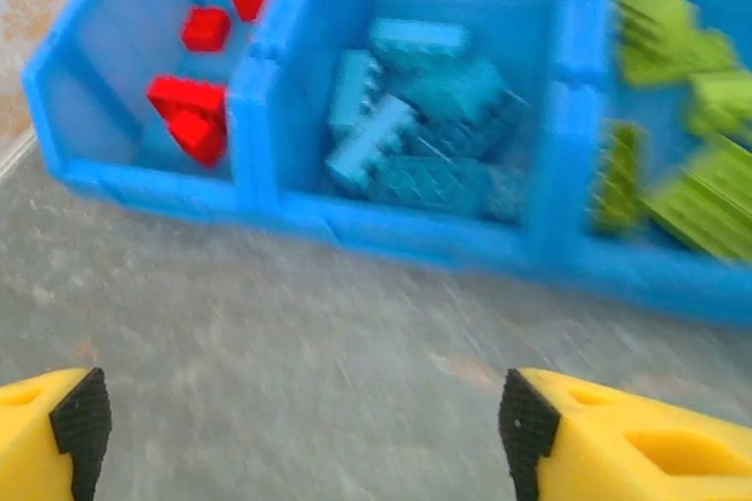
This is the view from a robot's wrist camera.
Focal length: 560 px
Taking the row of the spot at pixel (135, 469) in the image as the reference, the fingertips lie above it.
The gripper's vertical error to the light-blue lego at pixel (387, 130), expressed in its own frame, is 5.0 cm down.
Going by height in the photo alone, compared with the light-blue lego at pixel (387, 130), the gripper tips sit lower.
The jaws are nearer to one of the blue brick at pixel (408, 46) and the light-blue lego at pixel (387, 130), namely the light-blue lego.
